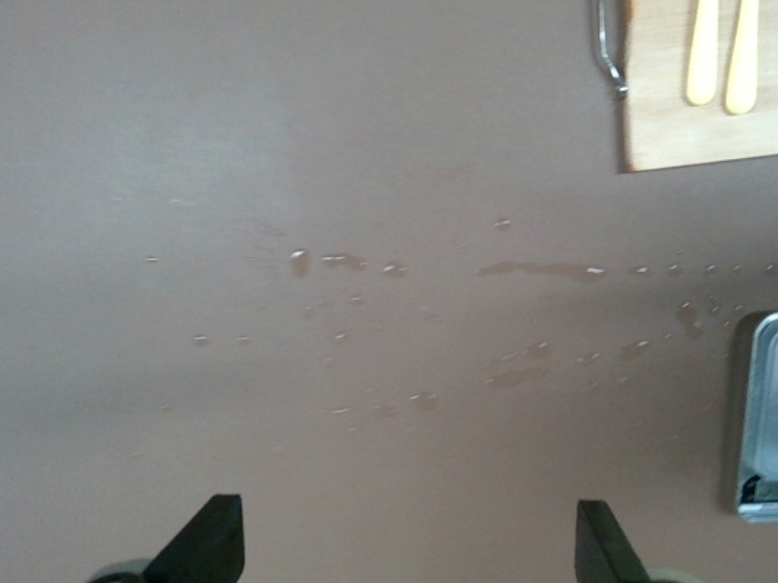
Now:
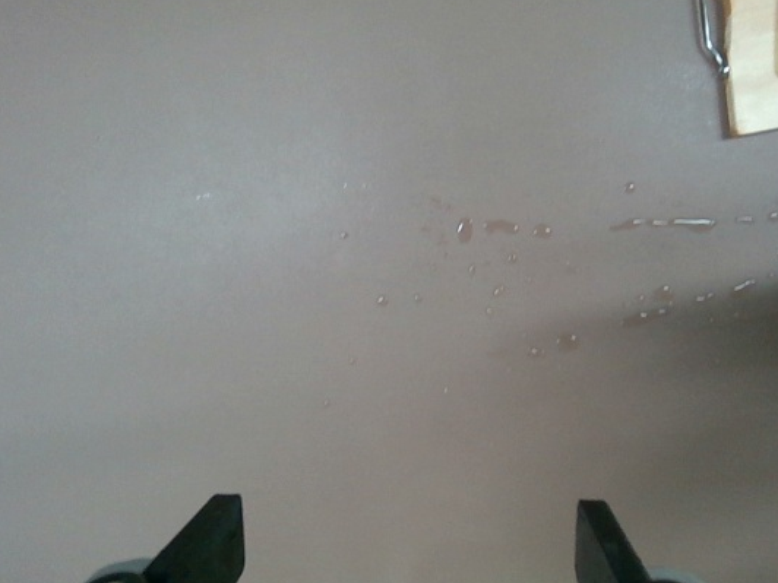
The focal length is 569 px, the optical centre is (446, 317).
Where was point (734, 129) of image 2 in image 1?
[630, 163]
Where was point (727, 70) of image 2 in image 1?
[625, 90]
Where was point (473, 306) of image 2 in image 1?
[310, 352]
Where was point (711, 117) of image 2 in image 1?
[603, 145]
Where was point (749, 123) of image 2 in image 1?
[648, 157]
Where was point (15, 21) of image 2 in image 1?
out of view
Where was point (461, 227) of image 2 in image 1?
[295, 258]
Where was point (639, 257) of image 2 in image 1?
[512, 308]
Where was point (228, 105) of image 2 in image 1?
out of view
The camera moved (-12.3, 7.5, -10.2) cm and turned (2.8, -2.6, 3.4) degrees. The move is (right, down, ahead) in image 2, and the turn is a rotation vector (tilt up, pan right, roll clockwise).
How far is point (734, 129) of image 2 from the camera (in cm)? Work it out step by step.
Same point in image 1: (630, 163)
Lens distortion: small
Corrected for the turn = (630, 163) rotated by (-2.8, 2.6, -3.4) degrees = (648, 179)
Shift in x = 648 − 734 = -86 px
Pixels from centre = 648 − 446 = 202 px
Depth = (focal length × move right − pixels from centre × move ahead) / shift = (569 × (-12.3) − 202 × (-10.2)) / (-86) = (-6998.7 − (-2060.4)) / (-86) = -4938.3 / (-86) = 57.4 cm
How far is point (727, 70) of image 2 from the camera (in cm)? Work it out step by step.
Same point in image 1: (625, 90)
Lens distortion: small
Corrected for the turn = (625, 90) rotated by (-2.8, 2.6, -3.4) degrees = (637, 108)
Shift in x = 637 − 727 = -90 px
Pixels from centre = 637 − 446 = 191 px
Depth = (focal length × move right − pixels from centre × move ahead) / shift = (569 × (-12.3) − 191 × (-10.2)) / (-90) = (-6998.7 − (-1948.2)) / (-90) = -5050.5 / (-90) = 56.1 cm
